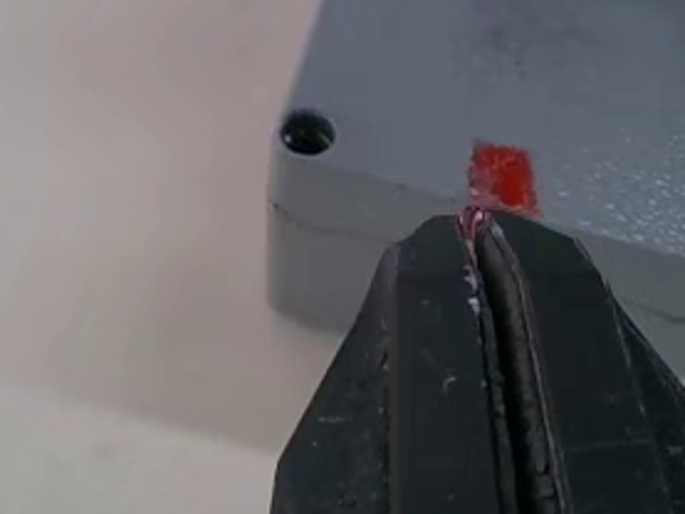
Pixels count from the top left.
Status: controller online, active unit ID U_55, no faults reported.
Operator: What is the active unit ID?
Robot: The active unit ID is U_55.
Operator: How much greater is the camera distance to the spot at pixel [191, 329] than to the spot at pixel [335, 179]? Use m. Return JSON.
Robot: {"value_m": 0.05}
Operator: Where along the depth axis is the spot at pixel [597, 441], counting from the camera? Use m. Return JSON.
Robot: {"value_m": 0.06}
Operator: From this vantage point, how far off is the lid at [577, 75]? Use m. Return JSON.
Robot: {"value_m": 0.14}
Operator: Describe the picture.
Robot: A dark gripper with closed jaws is next to a red patch on a grey box, which has a round hole in its corner and sits on a pale surface.
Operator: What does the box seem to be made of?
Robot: Grey plastic, or possibly painted metal
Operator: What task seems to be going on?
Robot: A gripper with its jaws closed seems to be reaching toward or touching a red mark on a grey box.
